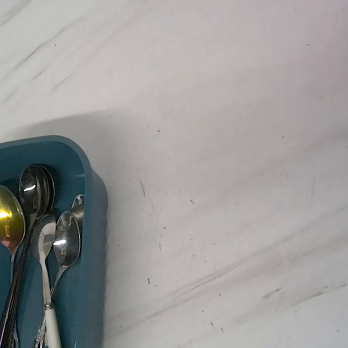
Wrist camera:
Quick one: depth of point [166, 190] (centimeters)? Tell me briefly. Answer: In this image, the depth of point [166, 190] is roughly 32.7 centimeters.
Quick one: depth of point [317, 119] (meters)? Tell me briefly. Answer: Seen from the camera, point [317, 119] lies at a depth of 0.313 meters.
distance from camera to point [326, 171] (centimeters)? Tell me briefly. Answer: The camera is separated from point [326, 171] by 29.7 centimeters.
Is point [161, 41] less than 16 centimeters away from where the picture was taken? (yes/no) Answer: no
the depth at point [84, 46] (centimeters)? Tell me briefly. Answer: Point [84, 46] has a depth from the camera of 41.2 centimeters.
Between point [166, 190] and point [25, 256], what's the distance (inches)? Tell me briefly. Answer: Going straight from point [166, 190] to point [25, 256] covers 6.5 inches.
